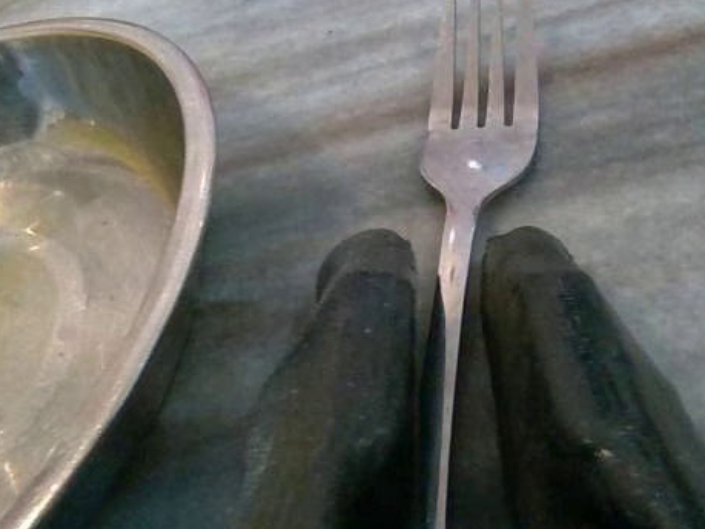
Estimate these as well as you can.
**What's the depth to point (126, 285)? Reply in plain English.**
12.2 centimeters or so.

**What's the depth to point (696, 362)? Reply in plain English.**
7.6 centimeters or so.

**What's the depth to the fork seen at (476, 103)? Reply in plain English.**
11.9 centimeters or so.

